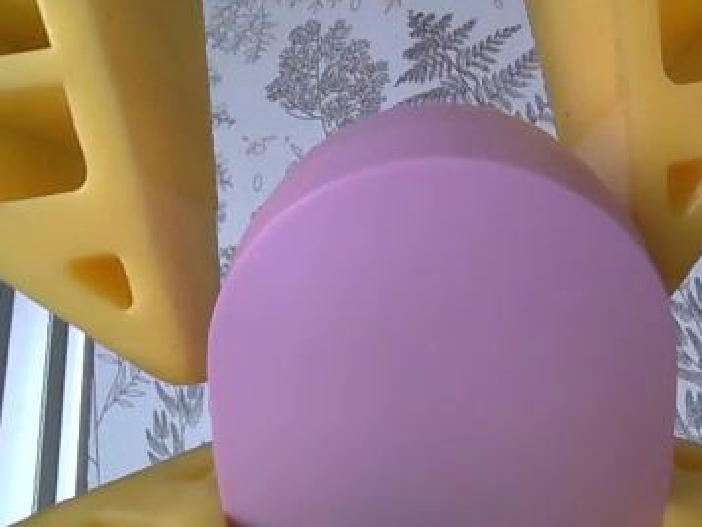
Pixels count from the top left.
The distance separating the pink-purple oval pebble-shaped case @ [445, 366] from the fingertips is 4 centimetres.
